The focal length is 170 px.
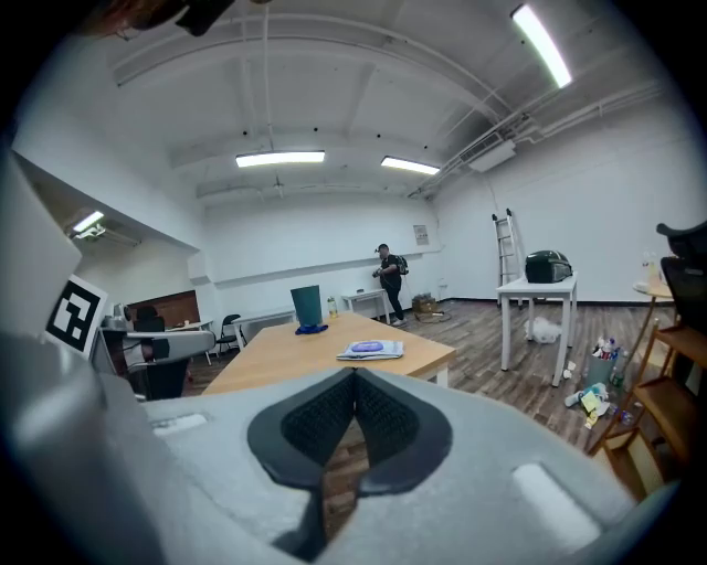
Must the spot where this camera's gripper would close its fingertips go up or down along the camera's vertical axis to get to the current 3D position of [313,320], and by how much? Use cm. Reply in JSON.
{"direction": "down", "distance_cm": 20.7}

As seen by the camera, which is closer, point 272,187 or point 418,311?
point 272,187

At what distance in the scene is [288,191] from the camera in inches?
119.87

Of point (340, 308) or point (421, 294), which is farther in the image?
point (421, 294)

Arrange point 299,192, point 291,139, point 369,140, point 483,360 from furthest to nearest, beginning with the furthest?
1. point 299,192
2. point 369,140
3. point 291,139
4. point 483,360

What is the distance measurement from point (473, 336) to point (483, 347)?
1.198ft

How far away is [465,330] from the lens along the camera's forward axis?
217.4cm

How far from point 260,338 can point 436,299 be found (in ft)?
14.277

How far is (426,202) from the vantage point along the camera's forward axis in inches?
171.04

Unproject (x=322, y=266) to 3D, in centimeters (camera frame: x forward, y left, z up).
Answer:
(346.1, 72.1, 37.5)

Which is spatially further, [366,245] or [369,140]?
[366,245]

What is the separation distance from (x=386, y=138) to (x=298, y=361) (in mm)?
3521

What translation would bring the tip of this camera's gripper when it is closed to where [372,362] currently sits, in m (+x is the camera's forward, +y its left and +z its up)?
(0.383, -0.059, -0.192)

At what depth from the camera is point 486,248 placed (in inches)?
120.89

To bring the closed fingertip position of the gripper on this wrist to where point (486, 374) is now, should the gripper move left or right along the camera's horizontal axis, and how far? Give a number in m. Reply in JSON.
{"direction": "right", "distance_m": 1.161}

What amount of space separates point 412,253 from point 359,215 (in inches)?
64.22

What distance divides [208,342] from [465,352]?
214.2cm

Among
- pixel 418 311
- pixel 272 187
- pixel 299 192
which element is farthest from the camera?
pixel 418 311

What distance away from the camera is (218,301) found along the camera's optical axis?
8.971 feet

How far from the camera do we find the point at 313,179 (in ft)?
10.187

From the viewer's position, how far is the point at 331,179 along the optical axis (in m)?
3.195

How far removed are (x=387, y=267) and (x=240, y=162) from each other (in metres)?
2.902

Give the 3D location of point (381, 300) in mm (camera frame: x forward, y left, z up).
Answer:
(3785, -590, -382)

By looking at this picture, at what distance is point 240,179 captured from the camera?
2.468 meters

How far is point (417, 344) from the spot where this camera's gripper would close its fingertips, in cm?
53.1

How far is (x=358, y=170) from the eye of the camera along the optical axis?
3112 millimetres

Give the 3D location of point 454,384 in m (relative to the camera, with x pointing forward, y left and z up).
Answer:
(1.168, -0.838, -0.856)
